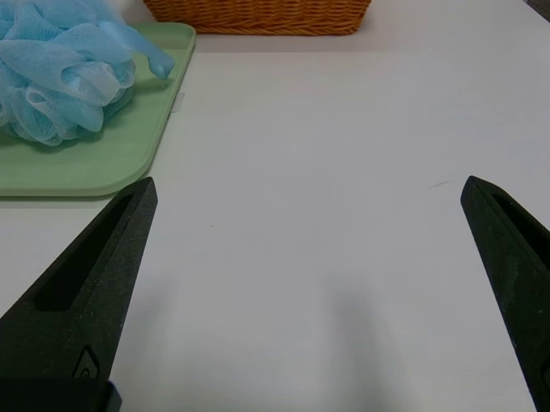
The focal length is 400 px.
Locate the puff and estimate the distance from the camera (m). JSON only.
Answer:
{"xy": [30, 60], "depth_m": 0.244}

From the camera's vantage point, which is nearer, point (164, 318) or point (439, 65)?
point (164, 318)

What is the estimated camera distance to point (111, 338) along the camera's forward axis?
8.6cm

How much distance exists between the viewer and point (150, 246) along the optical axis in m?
0.231

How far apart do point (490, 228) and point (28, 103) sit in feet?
0.926

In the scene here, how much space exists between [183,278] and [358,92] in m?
0.230

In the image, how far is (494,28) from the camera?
0.446 metres

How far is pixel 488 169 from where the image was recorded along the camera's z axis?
0.911 feet

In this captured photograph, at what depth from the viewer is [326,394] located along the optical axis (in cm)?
17.3

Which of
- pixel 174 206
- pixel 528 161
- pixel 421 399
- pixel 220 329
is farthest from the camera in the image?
pixel 528 161

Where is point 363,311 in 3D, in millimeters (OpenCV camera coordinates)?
(44, 53, 201)

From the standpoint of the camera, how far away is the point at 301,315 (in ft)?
0.656

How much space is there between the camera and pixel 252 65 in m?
0.388

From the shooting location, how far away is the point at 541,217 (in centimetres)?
24.6

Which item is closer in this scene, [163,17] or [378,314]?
[378,314]

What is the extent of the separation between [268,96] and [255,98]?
0.012 meters

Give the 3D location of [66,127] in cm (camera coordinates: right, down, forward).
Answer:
(-15.0, -5.6, 28.6)

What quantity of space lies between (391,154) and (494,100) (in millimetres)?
128
